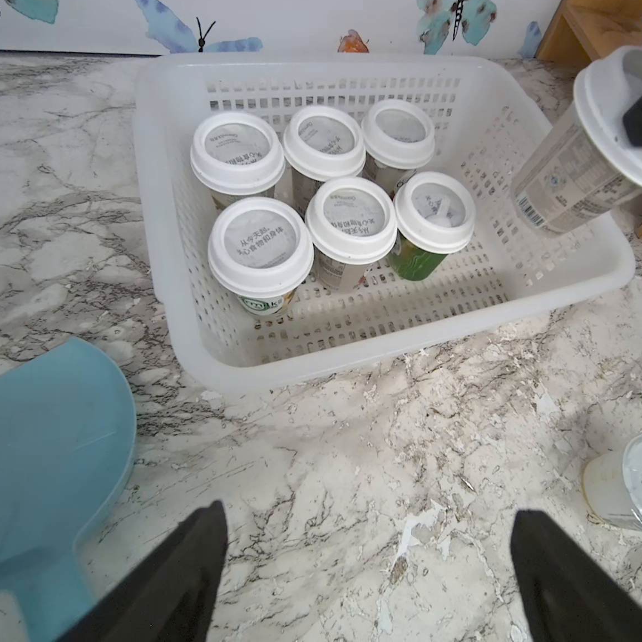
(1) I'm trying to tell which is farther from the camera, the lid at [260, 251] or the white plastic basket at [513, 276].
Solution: white plastic basket
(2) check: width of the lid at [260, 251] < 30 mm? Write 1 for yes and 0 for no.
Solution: 0
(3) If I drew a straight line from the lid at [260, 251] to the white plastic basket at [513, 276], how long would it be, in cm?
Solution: 24.9
